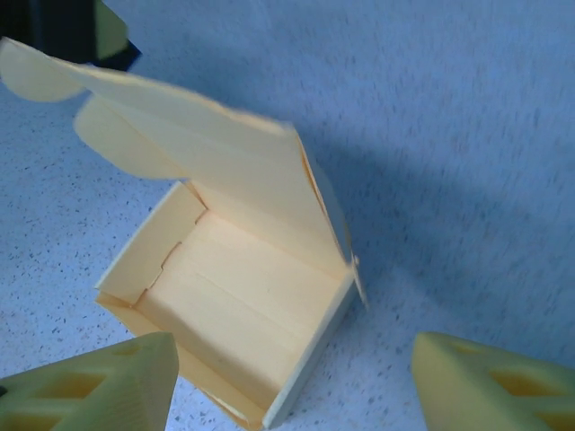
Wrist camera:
Prompt: how far away is the spot at (432,171) from the camera in this shot
[inches] Answer in JSON.
Response: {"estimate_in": 10.8}

Prompt: The spot at (89,32) and the spot at (182,347): which of them is farther from the lens? Answer in JSON.
Response: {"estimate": "spot at (182,347)"}

Prompt: Is the spot at (106,261) in excess of 9 inches from the lens? Answer in JSON.
Response: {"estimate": true}

Prompt: The spot at (446,315) is how far from the camera? [inches] Answer in JSON.
Response: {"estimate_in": 8.9}

Prompt: Estimate depth: the spot at (185,258). [inches] Answer in JSON.
Response: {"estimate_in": 11.3}

Prompt: depth from camera for the spot at (142,48)
[inches] Answer in JSON.
Response: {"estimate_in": 17.6}

Prompt: how far apart the spot at (142,48) and the spot at (89,32)
[inches] Answer in JSON.
Response: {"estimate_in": 10.2}

Prompt: Find the real distance, not the image one, between the spot at (185,258) and the spot at (446,315). [inches] Answer in JSON.
Response: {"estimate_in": 7.8}

